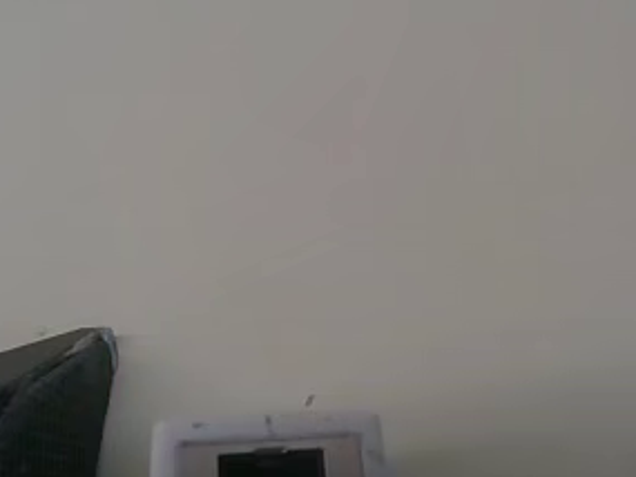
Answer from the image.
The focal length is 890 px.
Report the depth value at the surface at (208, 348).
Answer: 110 millimetres
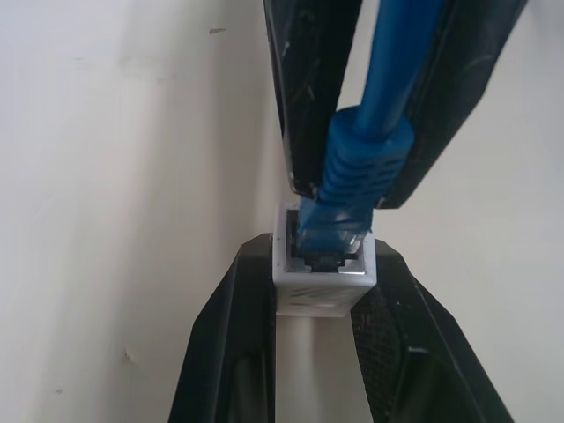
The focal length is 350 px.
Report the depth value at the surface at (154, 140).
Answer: 119 millimetres
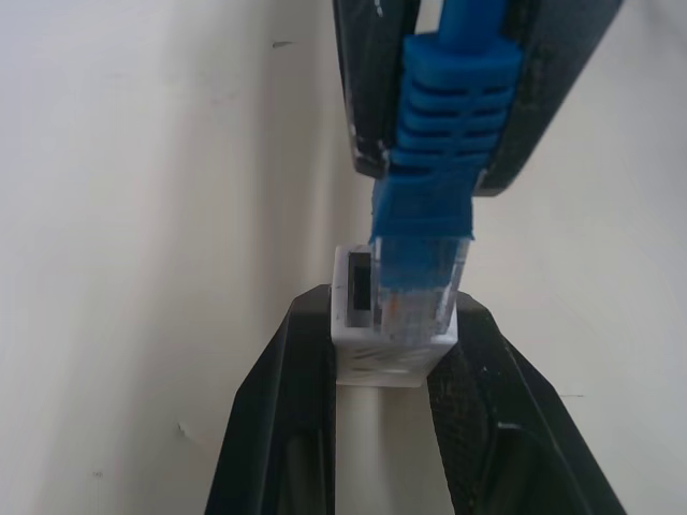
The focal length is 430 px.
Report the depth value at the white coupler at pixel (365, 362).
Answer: 77 millimetres
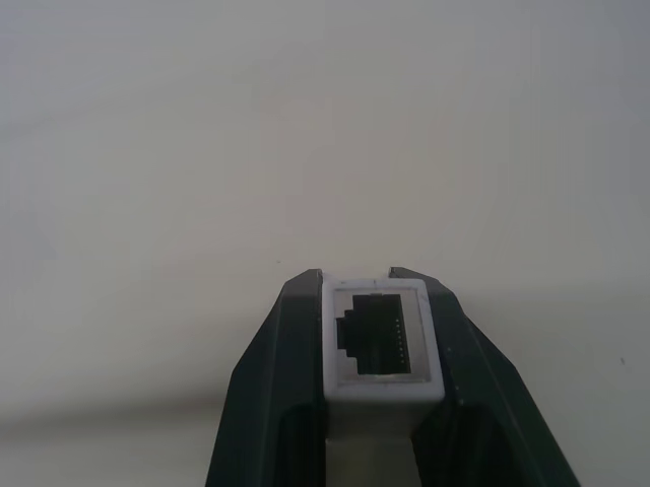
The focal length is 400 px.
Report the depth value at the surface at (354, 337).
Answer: 70 millimetres
